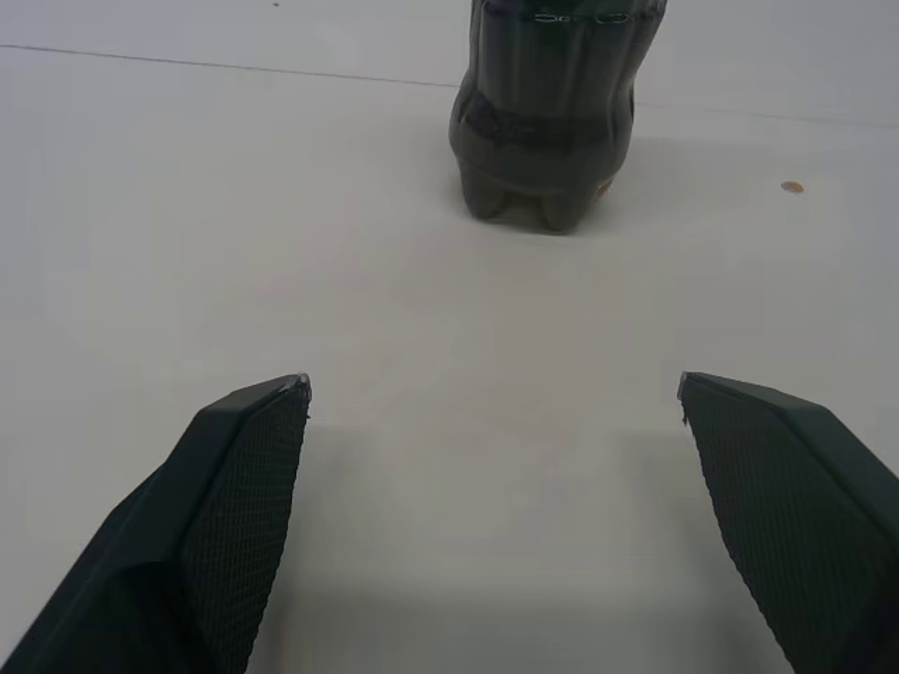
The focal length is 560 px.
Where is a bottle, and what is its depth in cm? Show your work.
Position in the image: (541, 122)
Edge pixels: (461, 89), (632, 119)
Span in pixels = sqrt((632 - 461)^2 + (119 - 89)^2) = 174 px
Physical span: about 4.8 cm
Distance from the camera = focal length * physical span / span in pixels = 560 * 4.8 / 174 = 15.4 cm
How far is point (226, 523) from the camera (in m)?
0.07
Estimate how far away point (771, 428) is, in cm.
7.5
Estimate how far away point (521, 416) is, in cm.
13.1
